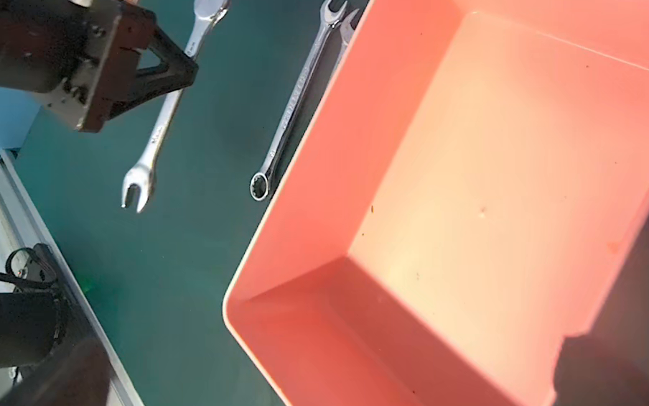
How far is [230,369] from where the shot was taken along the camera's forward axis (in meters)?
0.388

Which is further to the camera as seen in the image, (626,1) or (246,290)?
(246,290)

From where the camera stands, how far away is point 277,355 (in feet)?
0.915

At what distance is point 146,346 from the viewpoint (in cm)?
44.7

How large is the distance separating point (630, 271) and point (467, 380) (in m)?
0.100

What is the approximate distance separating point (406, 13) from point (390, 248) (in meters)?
0.138

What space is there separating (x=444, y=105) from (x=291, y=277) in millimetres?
141

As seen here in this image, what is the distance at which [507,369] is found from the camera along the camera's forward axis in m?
0.276

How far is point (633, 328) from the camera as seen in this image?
247mm

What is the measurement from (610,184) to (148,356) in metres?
0.378

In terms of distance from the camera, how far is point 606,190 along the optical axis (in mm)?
257

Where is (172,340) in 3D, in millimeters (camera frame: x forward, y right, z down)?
(429, -128, 104)

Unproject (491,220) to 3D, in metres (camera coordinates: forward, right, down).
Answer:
(0.288, 0.096, 0.007)

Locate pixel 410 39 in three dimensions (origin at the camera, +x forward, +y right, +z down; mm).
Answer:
(286, 53, -94)

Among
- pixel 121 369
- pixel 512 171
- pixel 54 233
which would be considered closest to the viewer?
pixel 512 171

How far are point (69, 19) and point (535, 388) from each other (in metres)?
0.292

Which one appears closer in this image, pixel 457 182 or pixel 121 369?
pixel 457 182

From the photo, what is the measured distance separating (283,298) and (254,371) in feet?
0.298

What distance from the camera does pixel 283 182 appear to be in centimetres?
26.7

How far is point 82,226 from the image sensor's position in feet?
1.758

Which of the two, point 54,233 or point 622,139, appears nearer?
point 622,139

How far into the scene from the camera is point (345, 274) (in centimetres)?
33.6

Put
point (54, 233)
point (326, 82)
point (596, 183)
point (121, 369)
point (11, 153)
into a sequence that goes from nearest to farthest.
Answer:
point (596, 183), point (326, 82), point (121, 369), point (54, 233), point (11, 153)
